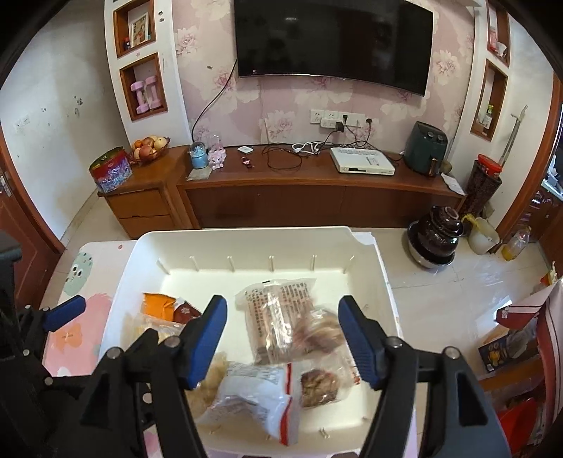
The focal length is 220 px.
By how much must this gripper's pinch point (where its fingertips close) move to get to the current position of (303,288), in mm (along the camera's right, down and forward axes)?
(24, 19, 127)

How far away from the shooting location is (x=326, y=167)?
3.567 feet

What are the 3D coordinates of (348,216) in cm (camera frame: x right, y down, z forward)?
(39.3, -15.5, 122.4)

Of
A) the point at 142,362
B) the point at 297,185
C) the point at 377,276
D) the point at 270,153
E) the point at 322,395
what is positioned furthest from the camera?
the point at 270,153

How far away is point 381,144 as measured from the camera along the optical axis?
48.34 inches

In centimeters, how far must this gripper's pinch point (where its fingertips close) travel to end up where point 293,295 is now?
12.3

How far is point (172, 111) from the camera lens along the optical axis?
37.72 inches

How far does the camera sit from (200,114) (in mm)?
1086

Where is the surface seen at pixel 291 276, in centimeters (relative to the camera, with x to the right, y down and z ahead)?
(1.4, 4.9, 31.7)

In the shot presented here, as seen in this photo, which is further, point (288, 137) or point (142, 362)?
point (288, 137)

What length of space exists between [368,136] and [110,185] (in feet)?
5.08

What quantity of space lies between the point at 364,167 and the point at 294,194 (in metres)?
0.40

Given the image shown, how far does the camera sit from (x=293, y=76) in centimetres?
93.1

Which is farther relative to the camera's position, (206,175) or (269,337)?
(206,175)

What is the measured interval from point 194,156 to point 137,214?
18.27 inches

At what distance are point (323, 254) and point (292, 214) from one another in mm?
938

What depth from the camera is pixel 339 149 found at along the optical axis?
1.14 m

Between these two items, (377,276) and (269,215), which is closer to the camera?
(377,276)

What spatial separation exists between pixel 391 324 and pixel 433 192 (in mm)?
1201

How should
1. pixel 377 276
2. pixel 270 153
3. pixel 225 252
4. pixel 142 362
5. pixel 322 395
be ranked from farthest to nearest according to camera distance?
pixel 270 153
pixel 225 252
pixel 377 276
pixel 322 395
pixel 142 362

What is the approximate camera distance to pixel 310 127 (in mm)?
1181

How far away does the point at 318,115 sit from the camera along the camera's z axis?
1.11 metres

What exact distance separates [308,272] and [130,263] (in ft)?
0.84

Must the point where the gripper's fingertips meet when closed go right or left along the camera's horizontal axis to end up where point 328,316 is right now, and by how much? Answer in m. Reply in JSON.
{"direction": "right", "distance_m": 0.052}

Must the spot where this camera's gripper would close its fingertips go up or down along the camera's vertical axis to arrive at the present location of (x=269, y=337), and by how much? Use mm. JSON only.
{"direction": "down", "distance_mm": 67}

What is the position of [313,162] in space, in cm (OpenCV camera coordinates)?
(17.2, -43.9, 111.6)

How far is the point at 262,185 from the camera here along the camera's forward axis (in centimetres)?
105.0
